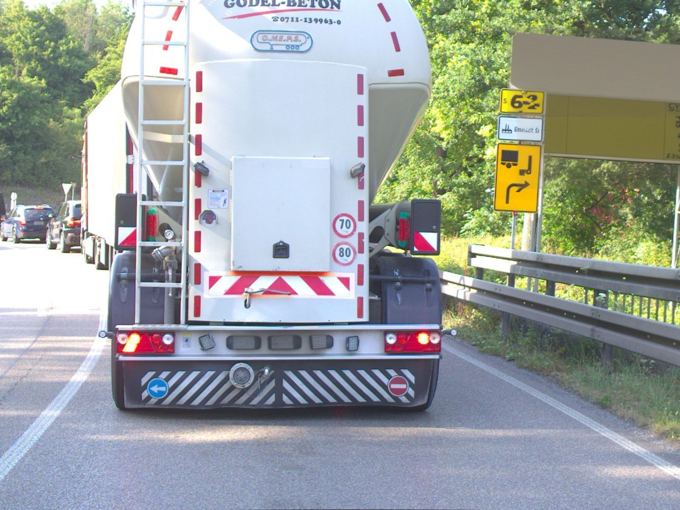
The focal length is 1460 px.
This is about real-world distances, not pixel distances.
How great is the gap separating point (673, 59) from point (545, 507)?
1476 cm

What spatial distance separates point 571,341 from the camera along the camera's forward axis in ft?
51.4

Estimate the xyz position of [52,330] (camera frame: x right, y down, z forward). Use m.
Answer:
(-3.69, 0.96, 18.75)

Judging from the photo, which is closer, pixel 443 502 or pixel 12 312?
pixel 443 502

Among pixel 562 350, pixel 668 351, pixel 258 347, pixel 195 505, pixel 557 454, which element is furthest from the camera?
pixel 562 350

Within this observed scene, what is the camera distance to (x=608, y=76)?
70.2 feet

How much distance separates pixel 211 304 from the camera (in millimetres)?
10762

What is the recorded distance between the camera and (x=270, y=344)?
10770mm

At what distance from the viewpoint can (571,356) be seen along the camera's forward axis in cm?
1542

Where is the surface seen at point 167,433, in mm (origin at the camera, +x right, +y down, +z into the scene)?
(-1242, 1272, 10470)

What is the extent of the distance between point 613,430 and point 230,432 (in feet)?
9.27

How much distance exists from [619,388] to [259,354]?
3505mm

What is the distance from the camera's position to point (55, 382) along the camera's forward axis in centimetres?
1302

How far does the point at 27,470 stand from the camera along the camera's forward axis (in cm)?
868

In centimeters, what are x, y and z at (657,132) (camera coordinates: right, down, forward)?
(468, -179, 2144)

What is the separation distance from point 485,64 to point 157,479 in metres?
23.4

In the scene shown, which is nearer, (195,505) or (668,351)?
(195,505)

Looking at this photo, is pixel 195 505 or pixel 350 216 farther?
pixel 350 216

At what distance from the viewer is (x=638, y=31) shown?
26419 mm

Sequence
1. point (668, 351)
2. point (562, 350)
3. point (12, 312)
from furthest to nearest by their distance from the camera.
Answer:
point (12, 312)
point (562, 350)
point (668, 351)

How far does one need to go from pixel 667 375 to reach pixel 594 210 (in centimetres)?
2262

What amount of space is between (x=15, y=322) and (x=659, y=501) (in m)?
13.4

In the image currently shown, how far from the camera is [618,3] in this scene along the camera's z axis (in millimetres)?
27373
